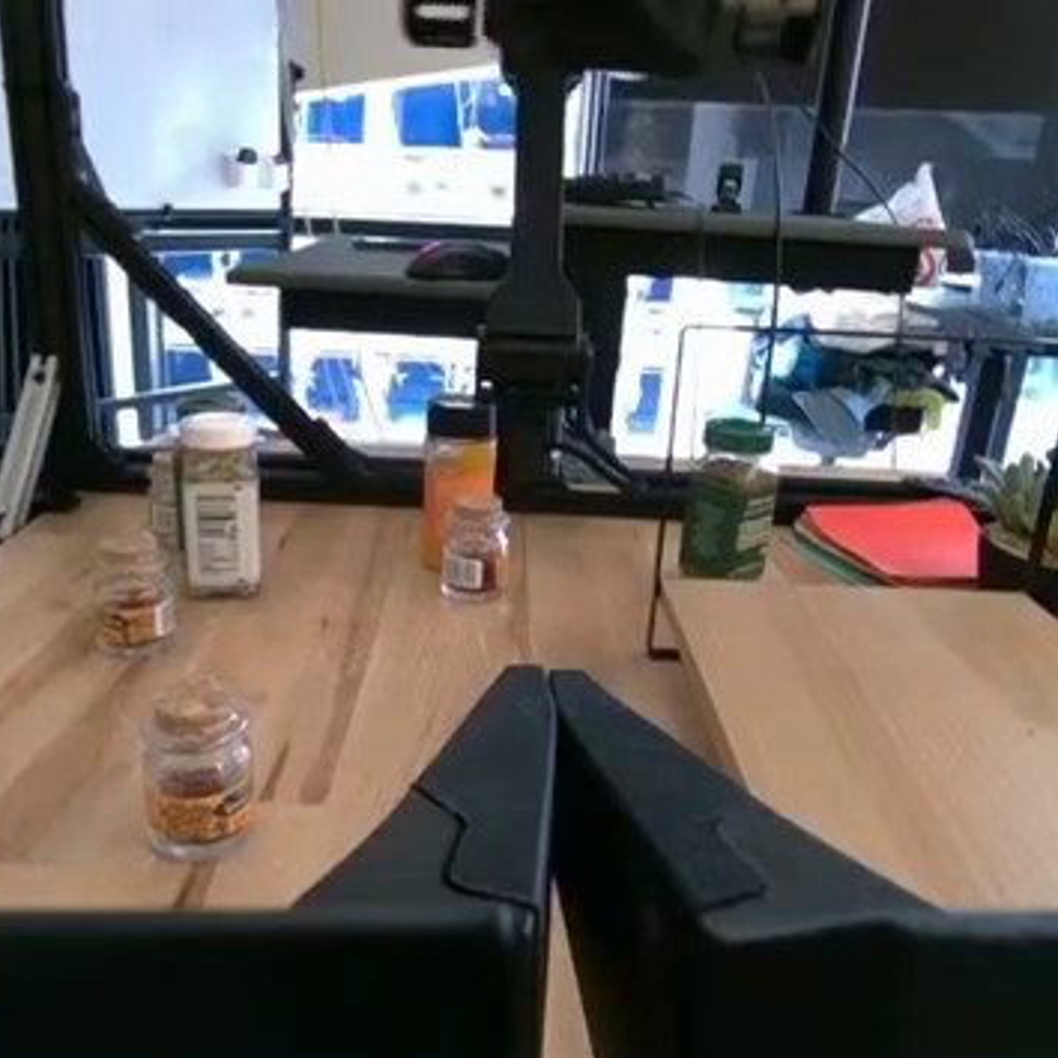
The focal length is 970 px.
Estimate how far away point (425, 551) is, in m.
0.652
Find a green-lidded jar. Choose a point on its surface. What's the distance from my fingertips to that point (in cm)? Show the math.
Where the fingertips would meet: at (552, 706), depth ≈ 10.9 cm
Green-lidded jar: at (733, 479), depth ≈ 60.1 cm
Ahead = object depth - fingertip depth = 60.1 - 10.9 = 49.2 cm
Right of the fingertips ≈ 16.0 cm
Down from the fingertips ≈ -5.7 cm
Straight-line distance = √(ahead² + right² + down²) = √(49.2² + 16.0² + (-5.7)²) = 52.0 cm
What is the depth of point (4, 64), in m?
0.660
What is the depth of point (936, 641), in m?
0.458
